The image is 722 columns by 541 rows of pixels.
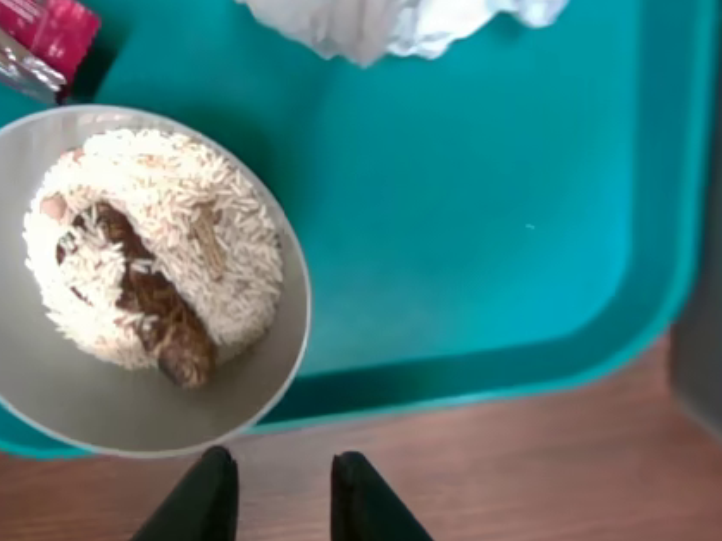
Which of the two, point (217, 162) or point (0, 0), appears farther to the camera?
point (217, 162)

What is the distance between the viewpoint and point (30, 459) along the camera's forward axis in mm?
242

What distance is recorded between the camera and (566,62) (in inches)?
7.66

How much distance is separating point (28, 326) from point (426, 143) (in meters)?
0.159

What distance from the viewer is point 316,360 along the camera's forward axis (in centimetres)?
22.9

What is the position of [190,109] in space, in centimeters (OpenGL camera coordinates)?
(-5.9, 5.6, -18.9)

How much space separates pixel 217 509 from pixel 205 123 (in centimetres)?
14.7

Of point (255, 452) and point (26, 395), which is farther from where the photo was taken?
point (255, 452)

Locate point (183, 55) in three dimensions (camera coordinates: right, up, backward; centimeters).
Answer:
(-6.0, 7.2, -18.2)

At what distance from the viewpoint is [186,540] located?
0.060 m

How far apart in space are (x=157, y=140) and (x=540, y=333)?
162mm

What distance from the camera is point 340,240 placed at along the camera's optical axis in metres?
0.211

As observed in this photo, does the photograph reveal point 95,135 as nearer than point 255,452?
Yes

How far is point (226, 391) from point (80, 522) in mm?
136

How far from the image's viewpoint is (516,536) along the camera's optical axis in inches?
10.73

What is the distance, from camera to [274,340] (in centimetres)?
19.2

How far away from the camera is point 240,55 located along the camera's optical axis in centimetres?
18.4

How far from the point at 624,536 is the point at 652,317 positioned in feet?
0.409

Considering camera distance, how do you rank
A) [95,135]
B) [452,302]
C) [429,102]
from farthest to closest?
[452,302]
[429,102]
[95,135]

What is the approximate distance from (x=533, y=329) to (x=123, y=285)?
15.6cm

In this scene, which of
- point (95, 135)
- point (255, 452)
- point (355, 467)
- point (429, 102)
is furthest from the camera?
point (255, 452)

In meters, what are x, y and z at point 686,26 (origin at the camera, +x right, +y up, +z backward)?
(0.097, 0.073, -0.182)

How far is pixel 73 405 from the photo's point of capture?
189 millimetres
